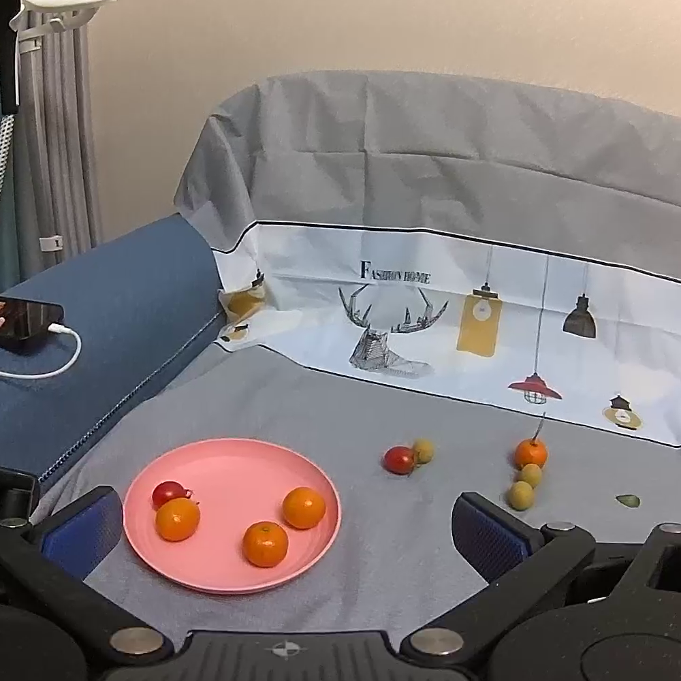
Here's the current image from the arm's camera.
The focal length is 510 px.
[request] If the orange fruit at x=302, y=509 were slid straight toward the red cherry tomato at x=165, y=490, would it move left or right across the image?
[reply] left
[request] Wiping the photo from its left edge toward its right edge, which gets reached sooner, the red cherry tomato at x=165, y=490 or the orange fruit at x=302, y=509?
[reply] the red cherry tomato
